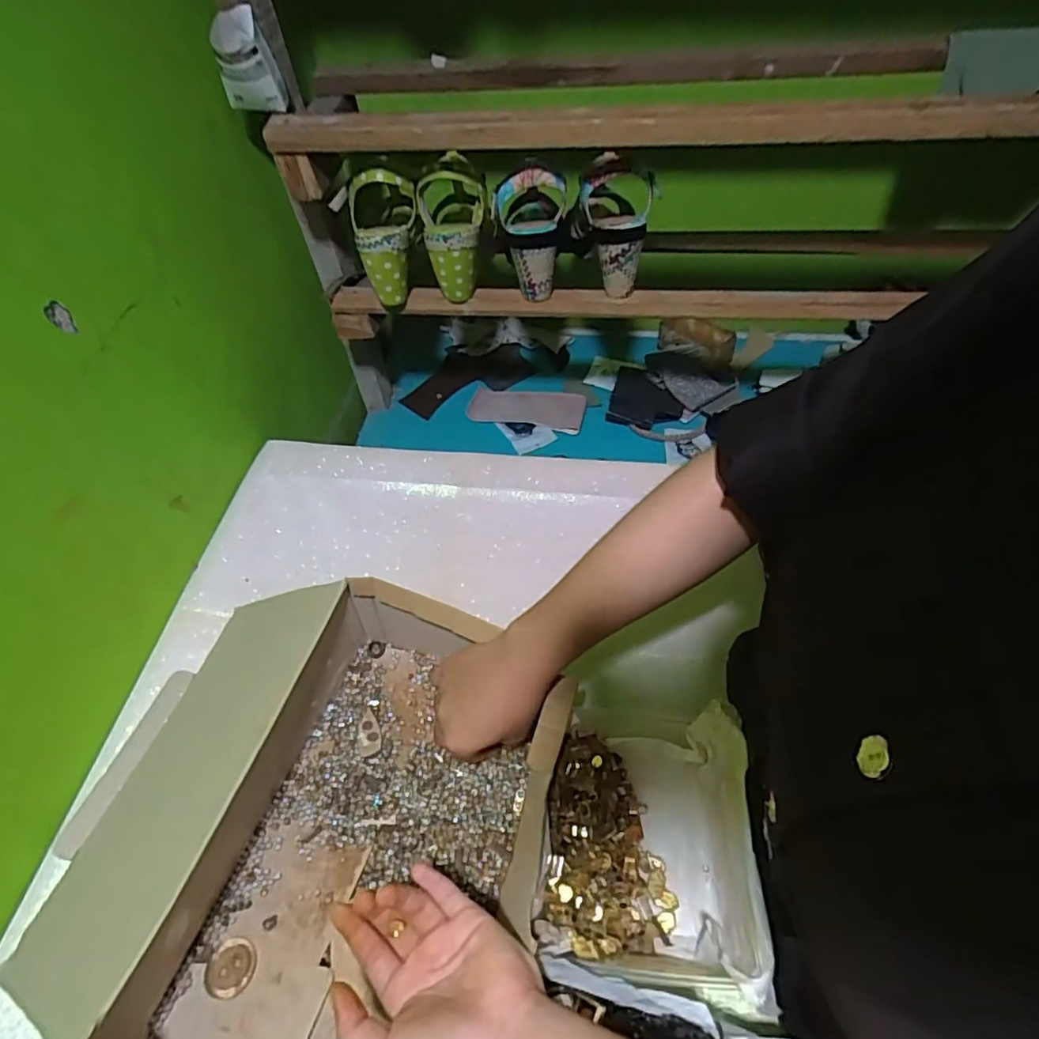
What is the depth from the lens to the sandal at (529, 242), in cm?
67.4
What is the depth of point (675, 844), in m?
0.393
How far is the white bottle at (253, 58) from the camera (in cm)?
57.6
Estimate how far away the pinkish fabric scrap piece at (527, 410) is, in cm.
95.3
